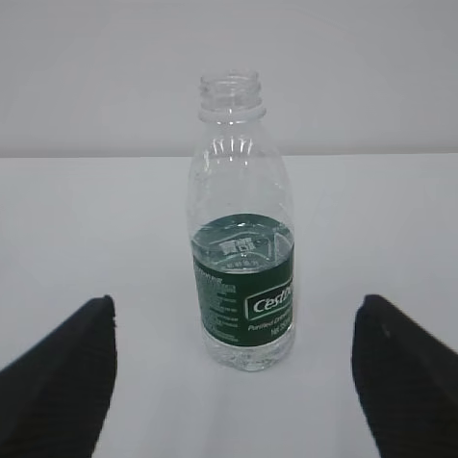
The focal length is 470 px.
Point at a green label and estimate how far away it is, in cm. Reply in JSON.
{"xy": [246, 308], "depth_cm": 25.6}
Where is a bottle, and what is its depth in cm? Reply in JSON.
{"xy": [240, 201], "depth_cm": 23.9}
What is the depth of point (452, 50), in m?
0.45
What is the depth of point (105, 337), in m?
0.11
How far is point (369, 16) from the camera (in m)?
0.44
